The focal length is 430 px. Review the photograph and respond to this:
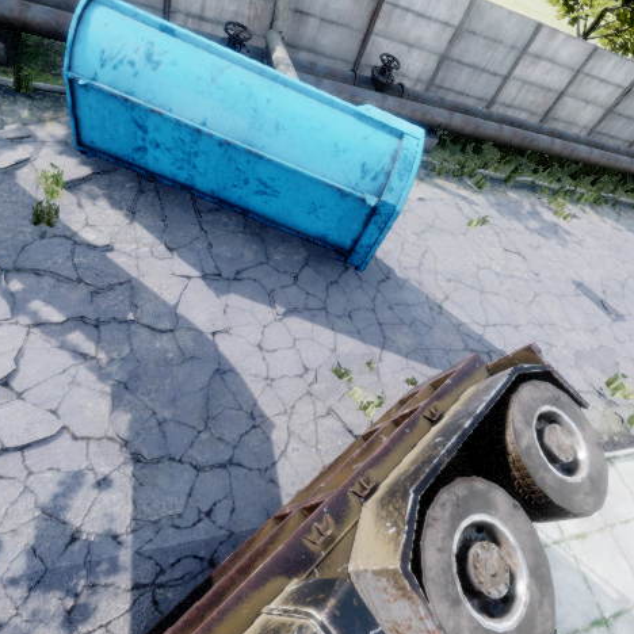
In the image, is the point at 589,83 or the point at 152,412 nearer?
the point at 152,412

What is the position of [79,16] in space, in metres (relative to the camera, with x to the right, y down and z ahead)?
(-3.52, -4.47, 6.29)

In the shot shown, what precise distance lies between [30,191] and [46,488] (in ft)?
16.3

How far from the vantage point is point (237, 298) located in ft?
24.6

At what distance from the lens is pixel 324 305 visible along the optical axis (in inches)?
317

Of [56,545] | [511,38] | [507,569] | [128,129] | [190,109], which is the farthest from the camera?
[511,38]

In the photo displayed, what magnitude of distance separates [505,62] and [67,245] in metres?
15.4

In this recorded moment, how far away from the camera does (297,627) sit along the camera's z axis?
243 cm

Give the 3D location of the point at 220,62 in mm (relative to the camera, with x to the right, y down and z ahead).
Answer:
(-1539, -4068, 6737)

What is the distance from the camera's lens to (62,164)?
26.2ft

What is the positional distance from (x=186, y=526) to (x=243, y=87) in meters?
6.23

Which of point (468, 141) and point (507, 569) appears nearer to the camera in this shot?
point (507, 569)

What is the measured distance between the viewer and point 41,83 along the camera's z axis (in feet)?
29.6

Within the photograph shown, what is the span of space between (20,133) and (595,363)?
12.6m

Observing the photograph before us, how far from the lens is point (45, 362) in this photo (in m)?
5.85

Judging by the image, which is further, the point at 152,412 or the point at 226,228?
the point at 226,228

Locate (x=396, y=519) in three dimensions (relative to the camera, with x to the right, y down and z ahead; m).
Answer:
(0.58, 1.44, 3.19)

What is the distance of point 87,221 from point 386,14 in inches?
430

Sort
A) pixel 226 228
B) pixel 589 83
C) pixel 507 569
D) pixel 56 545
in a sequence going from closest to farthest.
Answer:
pixel 507 569
pixel 56 545
pixel 226 228
pixel 589 83

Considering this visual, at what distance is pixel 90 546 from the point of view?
4867 mm

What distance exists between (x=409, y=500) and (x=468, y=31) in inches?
608

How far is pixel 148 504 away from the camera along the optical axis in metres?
5.20

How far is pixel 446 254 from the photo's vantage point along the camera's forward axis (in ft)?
33.9
